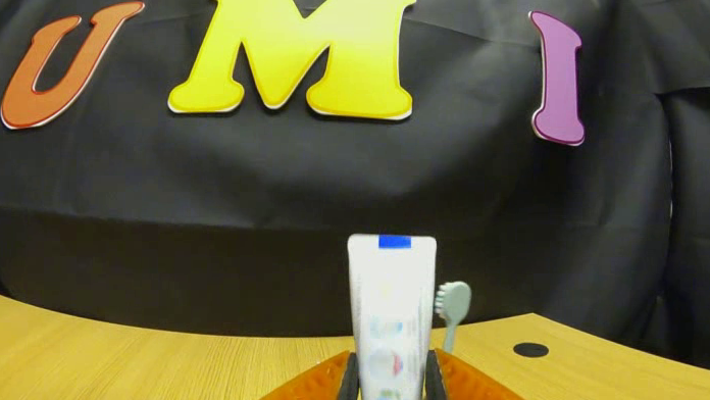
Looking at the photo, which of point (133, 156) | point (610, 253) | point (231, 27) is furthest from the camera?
point (610, 253)

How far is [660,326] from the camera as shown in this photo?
51.7cm

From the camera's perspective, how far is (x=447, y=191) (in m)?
0.444

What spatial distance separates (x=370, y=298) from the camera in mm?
123

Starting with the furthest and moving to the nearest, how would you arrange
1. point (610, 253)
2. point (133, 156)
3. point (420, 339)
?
point (610, 253) → point (133, 156) → point (420, 339)

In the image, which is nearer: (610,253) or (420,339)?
(420,339)

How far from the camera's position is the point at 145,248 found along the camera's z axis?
1.148 feet

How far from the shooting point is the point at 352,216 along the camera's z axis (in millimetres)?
412

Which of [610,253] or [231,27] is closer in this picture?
[231,27]

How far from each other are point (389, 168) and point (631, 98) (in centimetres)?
68.8

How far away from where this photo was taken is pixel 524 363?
13.26 inches

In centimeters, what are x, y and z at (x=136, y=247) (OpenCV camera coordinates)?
(-28.7, 6.2, 34.5)

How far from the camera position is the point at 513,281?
19.43 inches

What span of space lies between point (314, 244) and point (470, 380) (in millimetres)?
335

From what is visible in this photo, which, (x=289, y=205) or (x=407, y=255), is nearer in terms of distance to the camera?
(x=407, y=255)

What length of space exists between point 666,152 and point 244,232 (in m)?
1.031

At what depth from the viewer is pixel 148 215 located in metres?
0.353

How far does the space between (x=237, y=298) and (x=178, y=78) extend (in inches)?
14.19

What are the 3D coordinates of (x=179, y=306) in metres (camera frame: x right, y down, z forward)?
(-0.242, 0.154, 0.366)

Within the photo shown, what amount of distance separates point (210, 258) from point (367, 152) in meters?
0.259

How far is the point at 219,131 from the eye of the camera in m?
0.390

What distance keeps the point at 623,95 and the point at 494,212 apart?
1.753ft

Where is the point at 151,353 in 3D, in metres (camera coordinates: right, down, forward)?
(-0.274, 0.213, 0.312)
